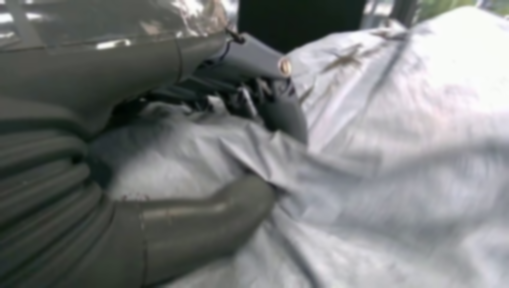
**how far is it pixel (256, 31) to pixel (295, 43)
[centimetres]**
About 5.0 cm

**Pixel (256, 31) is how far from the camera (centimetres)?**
About 31.2 cm

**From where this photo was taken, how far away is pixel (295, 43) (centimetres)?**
About 30.6 cm

